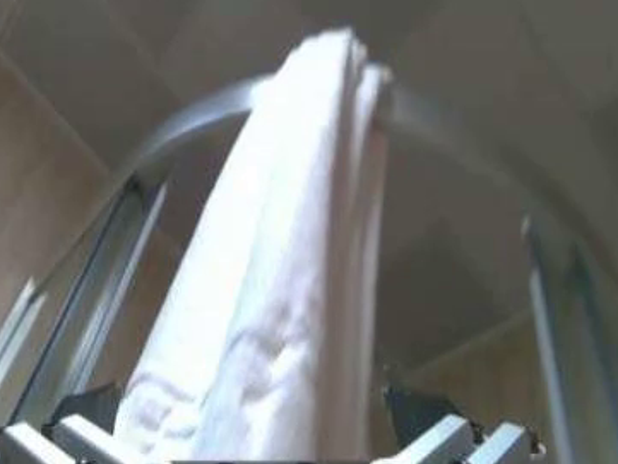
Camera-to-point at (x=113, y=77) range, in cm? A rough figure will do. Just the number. 119
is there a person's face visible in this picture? no, there's no face in view.
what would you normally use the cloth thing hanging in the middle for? it's normally used for drying off your body or hands.
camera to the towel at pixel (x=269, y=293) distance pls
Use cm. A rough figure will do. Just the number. 33
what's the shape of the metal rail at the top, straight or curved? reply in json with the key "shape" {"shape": "curved"}
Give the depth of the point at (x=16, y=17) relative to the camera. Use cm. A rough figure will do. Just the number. 115
